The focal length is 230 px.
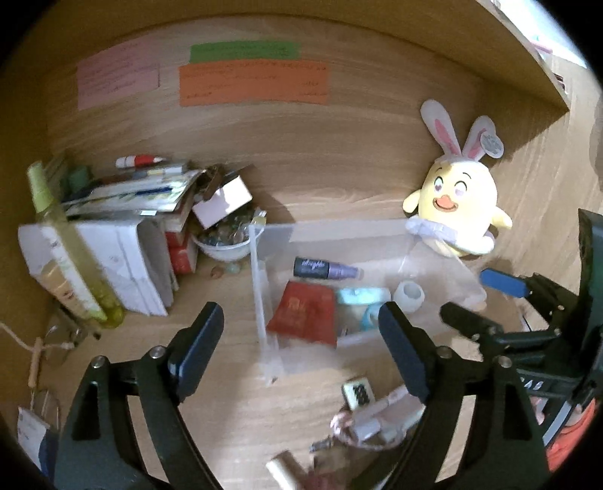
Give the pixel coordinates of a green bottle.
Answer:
(64, 245)

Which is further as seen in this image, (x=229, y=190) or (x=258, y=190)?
(x=258, y=190)

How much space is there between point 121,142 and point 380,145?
0.416 m

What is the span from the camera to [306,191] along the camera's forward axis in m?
0.376

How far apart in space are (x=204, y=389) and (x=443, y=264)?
335mm

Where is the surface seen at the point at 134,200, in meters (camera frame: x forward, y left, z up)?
(0.192, 0.173, 0.045)

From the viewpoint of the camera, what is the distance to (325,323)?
0.192 metres

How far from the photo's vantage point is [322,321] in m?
0.195

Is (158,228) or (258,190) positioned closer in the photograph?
(158,228)

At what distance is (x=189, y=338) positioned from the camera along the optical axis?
78 mm

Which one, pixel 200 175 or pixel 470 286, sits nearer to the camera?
pixel 470 286

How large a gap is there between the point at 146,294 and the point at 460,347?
39.5 centimetres

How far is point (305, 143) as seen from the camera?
324mm

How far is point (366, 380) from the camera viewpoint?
0.631 ft

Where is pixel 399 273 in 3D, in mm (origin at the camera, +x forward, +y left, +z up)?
(337, -153, -46)

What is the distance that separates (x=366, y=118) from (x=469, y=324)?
31.9 cm

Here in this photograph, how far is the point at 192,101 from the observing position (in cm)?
24.4

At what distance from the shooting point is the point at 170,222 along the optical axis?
9.28 inches
